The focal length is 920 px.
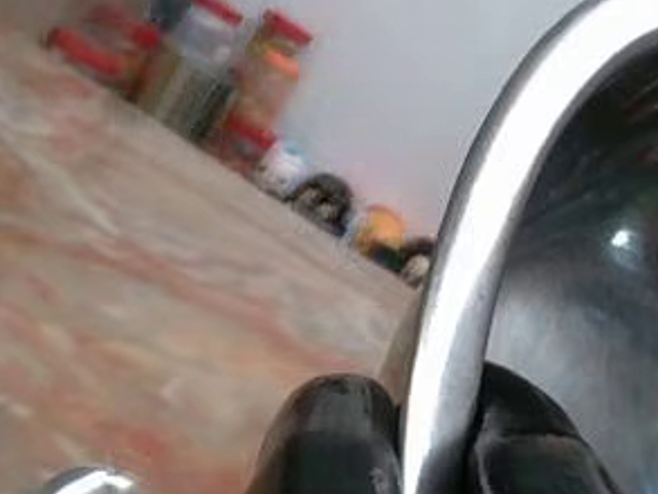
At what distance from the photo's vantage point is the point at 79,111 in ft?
2.776

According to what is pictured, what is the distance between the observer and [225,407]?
492mm

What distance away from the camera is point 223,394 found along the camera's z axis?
0.504 metres

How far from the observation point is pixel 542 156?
0.310 feet

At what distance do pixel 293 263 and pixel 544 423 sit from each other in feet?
2.413

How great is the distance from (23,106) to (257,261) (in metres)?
0.231

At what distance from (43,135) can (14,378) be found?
376 millimetres

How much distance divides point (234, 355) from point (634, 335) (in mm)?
414

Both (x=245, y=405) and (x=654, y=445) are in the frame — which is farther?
(x=245, y=405)

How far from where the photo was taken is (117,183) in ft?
2.412

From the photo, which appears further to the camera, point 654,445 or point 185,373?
point 185,373

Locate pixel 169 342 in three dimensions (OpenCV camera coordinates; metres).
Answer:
(-0.092, 0.056, 0.527)

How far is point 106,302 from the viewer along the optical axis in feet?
1.722

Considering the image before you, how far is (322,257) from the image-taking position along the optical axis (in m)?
0.885

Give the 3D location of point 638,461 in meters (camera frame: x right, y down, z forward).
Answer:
(0.058, 0.040, 0.168)

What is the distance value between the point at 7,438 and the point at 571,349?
267 millimetres

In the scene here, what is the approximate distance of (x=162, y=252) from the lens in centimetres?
65.2

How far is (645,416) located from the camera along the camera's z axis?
17.1 cm

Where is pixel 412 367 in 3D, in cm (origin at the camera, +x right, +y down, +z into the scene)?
(0.7, 1.1, 8.0)
